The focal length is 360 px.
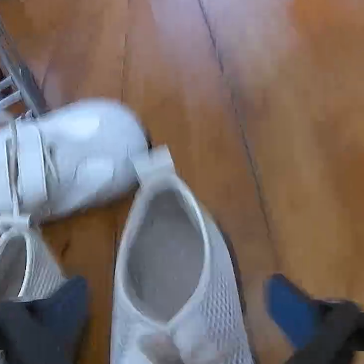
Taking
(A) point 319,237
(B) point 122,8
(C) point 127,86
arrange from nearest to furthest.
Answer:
(A) point 319,237 → (C) point 127,86 → (B) point 122,8

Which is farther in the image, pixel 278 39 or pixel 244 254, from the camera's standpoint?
pixel 278 39

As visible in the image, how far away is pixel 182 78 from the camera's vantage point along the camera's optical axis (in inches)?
17.97

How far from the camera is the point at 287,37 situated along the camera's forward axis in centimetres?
47.2

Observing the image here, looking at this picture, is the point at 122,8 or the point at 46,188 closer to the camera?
the point at 46,188

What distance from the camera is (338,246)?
27.1 centimetres

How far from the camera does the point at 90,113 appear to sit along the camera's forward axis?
1.109 ft

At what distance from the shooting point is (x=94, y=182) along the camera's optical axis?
328 mm

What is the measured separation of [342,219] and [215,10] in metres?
0.43

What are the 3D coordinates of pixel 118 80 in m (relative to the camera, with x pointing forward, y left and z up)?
(0.487, 0.087, 0.140)

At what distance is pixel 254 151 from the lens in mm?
352

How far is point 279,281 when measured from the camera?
11.5 centimetres

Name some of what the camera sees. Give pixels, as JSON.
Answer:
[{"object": "white lace-up sneaker", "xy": [37, 173]}]

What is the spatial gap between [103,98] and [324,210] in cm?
31.2

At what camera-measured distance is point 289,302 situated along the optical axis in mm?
105

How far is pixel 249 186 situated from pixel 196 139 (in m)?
0.08

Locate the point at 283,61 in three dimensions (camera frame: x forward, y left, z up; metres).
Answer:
(0.437, -0.129, 0.152)

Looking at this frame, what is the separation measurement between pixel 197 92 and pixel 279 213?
0.19 meters
